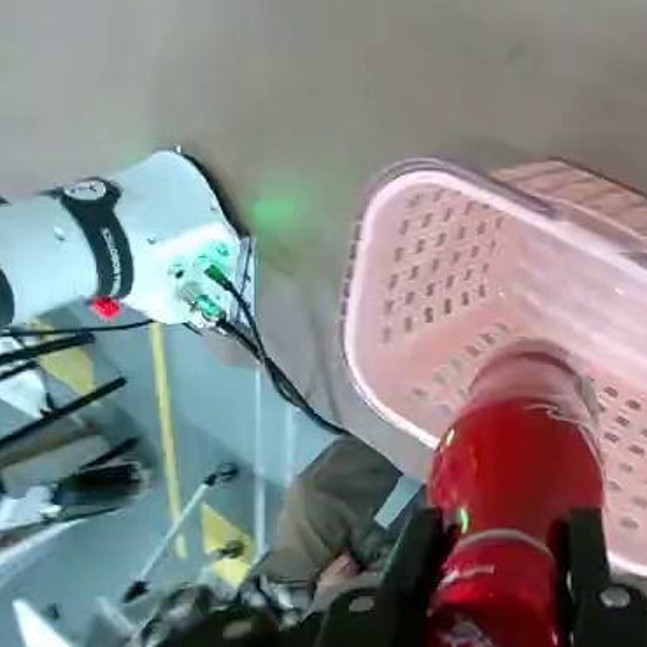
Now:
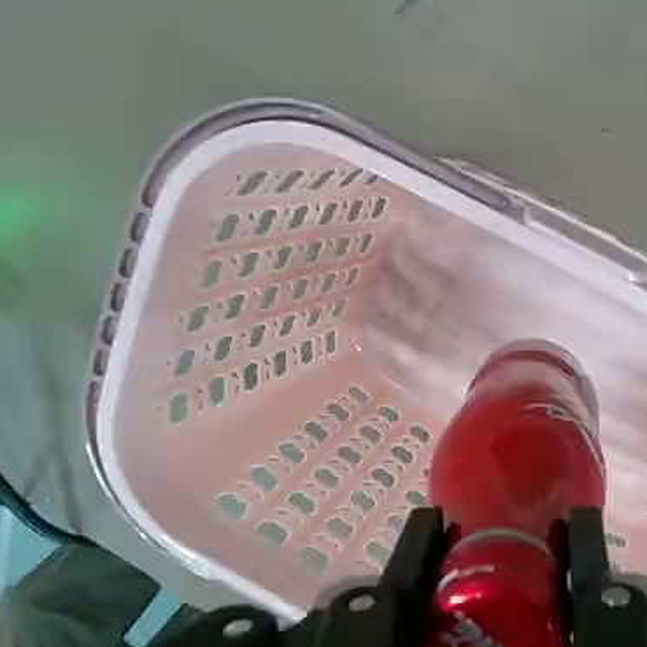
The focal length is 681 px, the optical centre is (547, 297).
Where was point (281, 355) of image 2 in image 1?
[448, 300]
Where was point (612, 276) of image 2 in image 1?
[609, 250]
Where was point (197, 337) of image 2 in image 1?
[394, 292]
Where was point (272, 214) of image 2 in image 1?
[430, 216]
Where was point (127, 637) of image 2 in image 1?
[376, 518]
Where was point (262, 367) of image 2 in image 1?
[435, 309]
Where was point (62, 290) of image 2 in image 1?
[317, 260]
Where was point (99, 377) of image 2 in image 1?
[344, 317]
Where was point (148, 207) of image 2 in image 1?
[361, 221]
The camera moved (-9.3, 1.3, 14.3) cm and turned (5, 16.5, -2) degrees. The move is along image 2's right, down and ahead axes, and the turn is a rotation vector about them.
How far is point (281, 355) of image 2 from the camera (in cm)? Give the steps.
In image 1: (448, 300)
Lens distortion: small
Without the rotation = (448, 300) rotated by (-5, -16.5, 2) degrees = (231, 356)
Shift in x = 231 - 281 = -50 px
Pixels from centre = 231 - 547 = -316 px
Depth = (focal length * move right - pixels from centre * move ahead) / shift = (681 * (-9.3) - (-316) * 14.3) / (-50) = (-6333.3 - (-4518.8)) / (-50) = -1814.5 / (-50) = 36.3 cm
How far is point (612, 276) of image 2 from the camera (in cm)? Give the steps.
In image 1: (609, 250)
Lens distortion: small
Without the rotation = (609, 250) rotated by (-5, -16.5, 2) degrees = (412, 308)
Shift in x = 412 - 612 = -200 px
Pixels from centre = 412 - 547 = -135 px
Depth = (focal length * move right - pixels from centre * move ahead) / shift = (681 * (-9.3) - (-135) * 14.3) / (-200) = (-6333.3 - (-1930.5)) / (-200) = -4402.8 / (-200) = 22.0 cm
